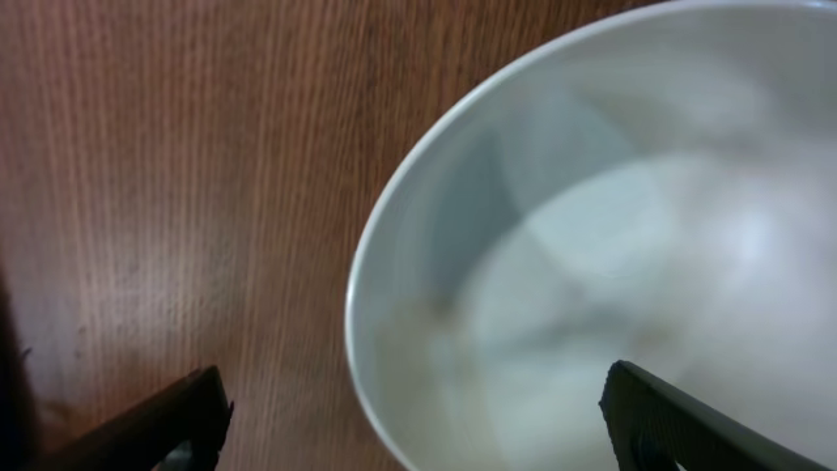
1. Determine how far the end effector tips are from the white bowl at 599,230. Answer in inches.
2.7
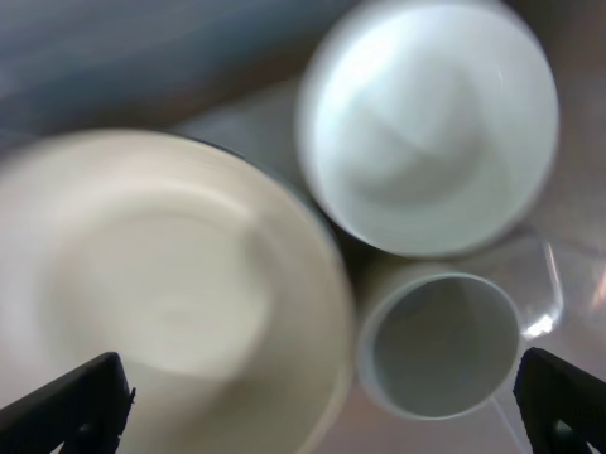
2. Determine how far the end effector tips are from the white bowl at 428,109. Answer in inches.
7.4
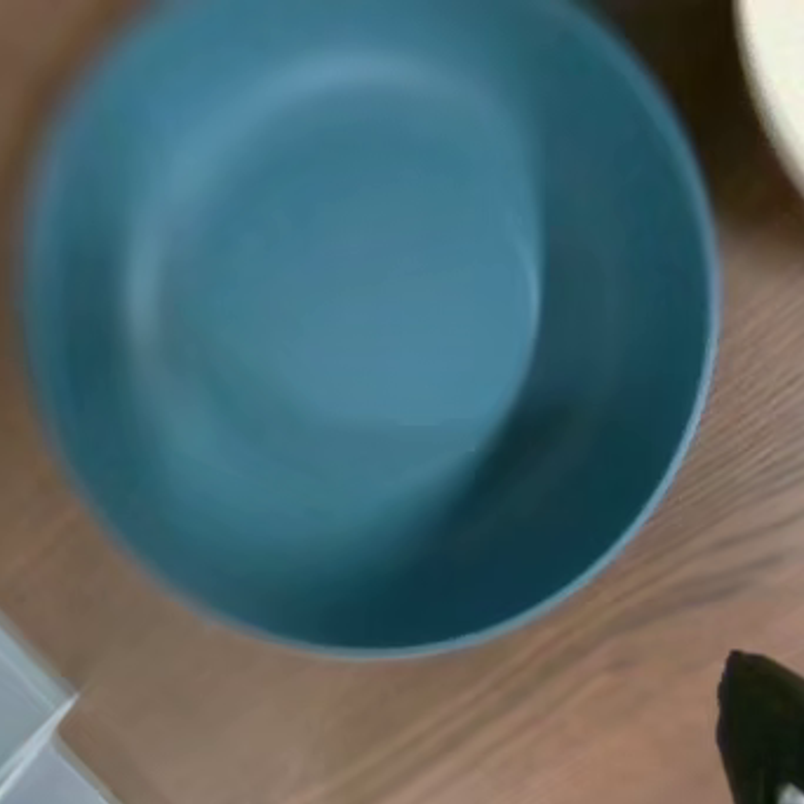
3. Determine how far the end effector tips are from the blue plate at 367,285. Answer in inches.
7.2
